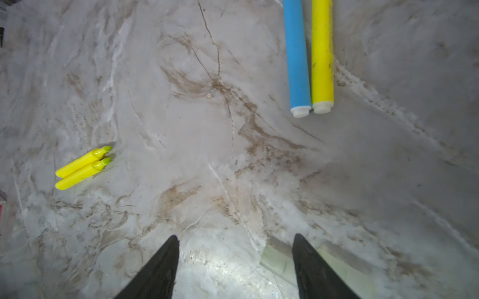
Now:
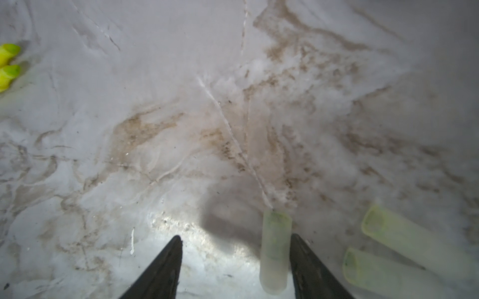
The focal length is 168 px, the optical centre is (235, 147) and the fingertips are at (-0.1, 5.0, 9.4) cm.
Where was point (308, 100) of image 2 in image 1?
[273, 178]
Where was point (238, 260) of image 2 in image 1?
[238, 288]
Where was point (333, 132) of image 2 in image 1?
[290, 199]
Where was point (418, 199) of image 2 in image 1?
[350, 247]
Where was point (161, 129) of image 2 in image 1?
[188, 195]
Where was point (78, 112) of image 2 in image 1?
[140, 184]
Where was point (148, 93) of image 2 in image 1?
[180, 173]
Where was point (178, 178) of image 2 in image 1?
[198, 228]
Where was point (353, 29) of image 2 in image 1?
[294, 136]
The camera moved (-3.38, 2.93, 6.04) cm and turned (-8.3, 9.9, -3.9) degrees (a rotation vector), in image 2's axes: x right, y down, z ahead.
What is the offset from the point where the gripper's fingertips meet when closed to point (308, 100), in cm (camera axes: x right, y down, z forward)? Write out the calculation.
In image 1: (273, 178)
Lens distortion: small
With the camera's turn undone = (273, 178) rotated by (8.3, -9.9, 3.9) degrees = (242, 154)
Disparity in x = 242 - 308 = -66 px
Pixels from centre = 242 - 235 = 7 px
Depth = (focal length · move right - pixels from centre · move ahead) / disparity = (168 · (-3.38) - 7 · 6.04) / (-66) = (-567.84 - 42.28) / (-66) = -610.12 / (-66) = 9.2 cm
Right of the camera = (x - centre x) · depth / focal length = (308 - 235) · 9.2 / 168 = 4.0 cm
Down from the camera = (y - centre y) · depth / focal length = (100 - 147) · 9.2 / 168 = -2.6 cm
From the fingertips = (right, down, depth) - fingertips = (4.0, -2.6, 9.2) - (-0.1, 5.0, 9.4) = (4.1, -7.6, -0.2) cm
Between the fingers? no
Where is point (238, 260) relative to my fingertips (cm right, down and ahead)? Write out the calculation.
In image 1: (238, 288)
Lens distortion: small
With the camera's turn undone = (238, 288) rotated by (8.3, -9.9, 3.9) degrees = (202, 252)
Disparity in x = 202 - 238 = -36 px
Pixels from centre = 202 - 235 = -33 px
Depth = (focal length · move right - pixels from centre · move ahead) / disparity = (168 · (-3.38) - (-33) · 6.04) / (-36) = (-567.84 - (-199.32)) / (-36) = -368.52 / (-36) = 10.2 cm
Right of the camera ≈ 0.2 cm
Down from the camera ≈ 6.4 cm
From the fingertips = (right, down, depth) - fingertips = (0.2, 6.4, 10.2) - (-0.1, 5.0, 9.4) = (0.3, 1.4, 0.8) cm
Between the fingers? maybe
